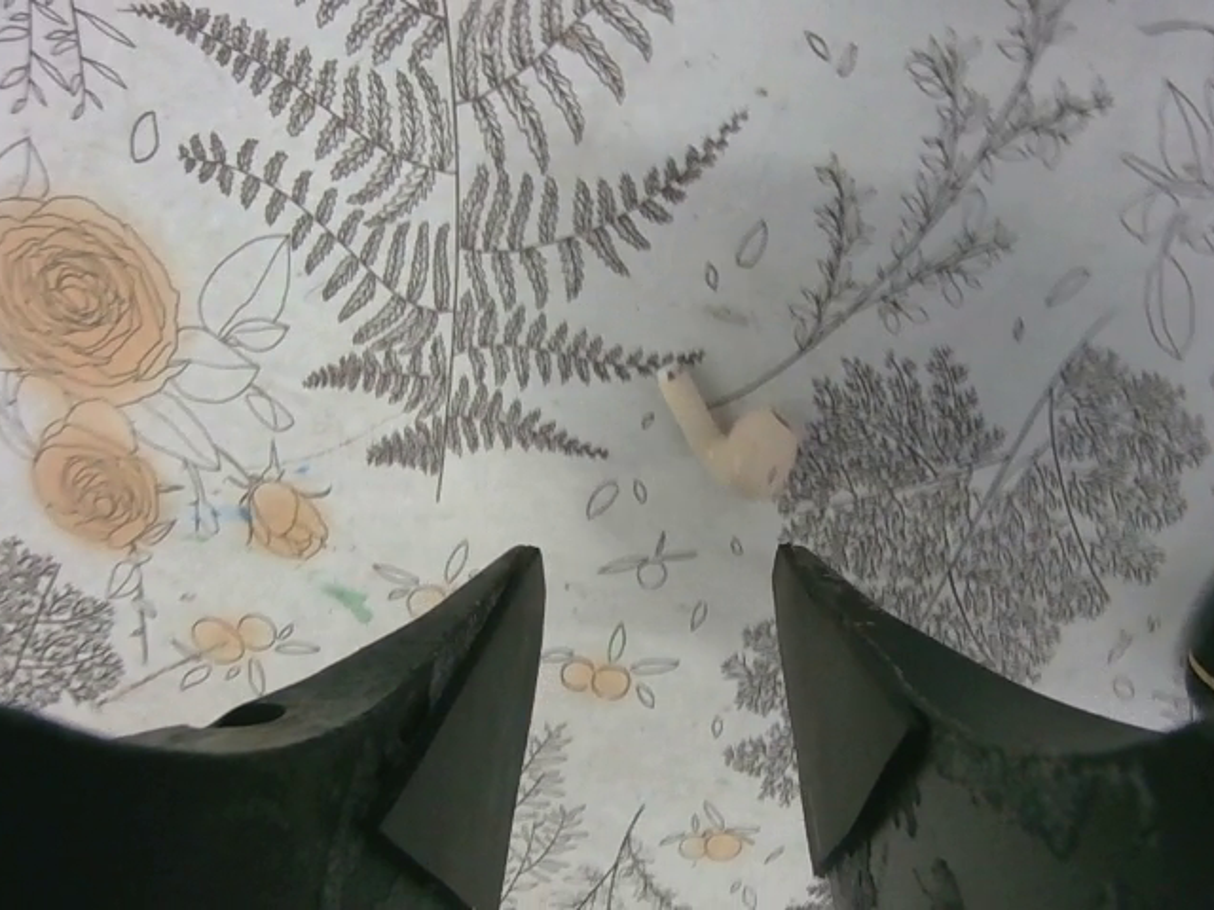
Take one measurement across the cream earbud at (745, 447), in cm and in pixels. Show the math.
Real span ≈ 2.8 cm
Opposite edges: (669, 410), (790, 469)
Span in the image = sqrt((790 - 669)^2 + (469 - 410)^2) = 135 px
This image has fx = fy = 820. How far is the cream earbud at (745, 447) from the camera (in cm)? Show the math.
Depth = focal length * real span / span in the image = 820 * 2.8 / 135 = 17.0 cm
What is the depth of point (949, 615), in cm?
18.3
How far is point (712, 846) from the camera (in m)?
0.216
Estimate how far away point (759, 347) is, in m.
0.158
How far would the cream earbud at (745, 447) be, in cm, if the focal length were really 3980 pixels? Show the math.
Depth = focal length * real span / span in the image = 3980 * 2.8 / 135 = 82.5 cm
